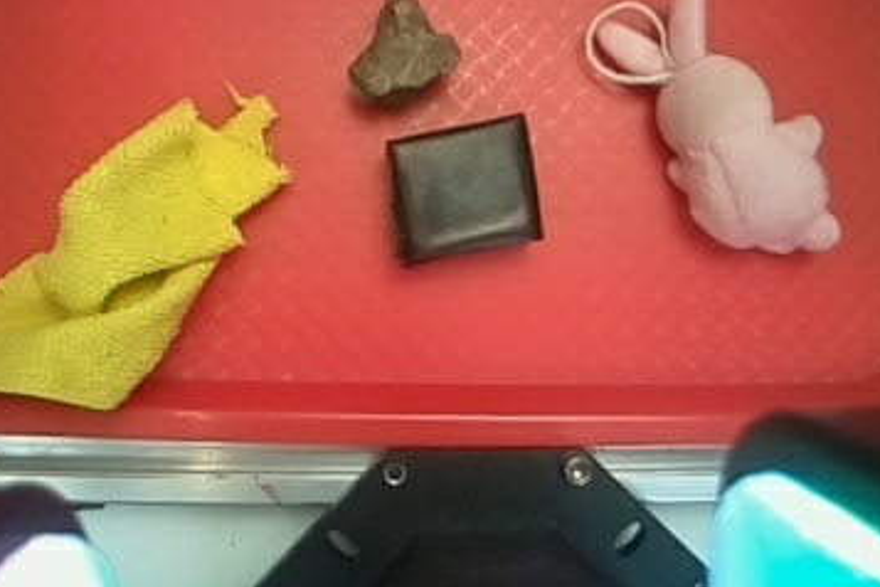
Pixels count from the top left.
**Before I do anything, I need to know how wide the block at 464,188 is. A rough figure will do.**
~5 cm

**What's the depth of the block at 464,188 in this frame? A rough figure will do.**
~27 cm

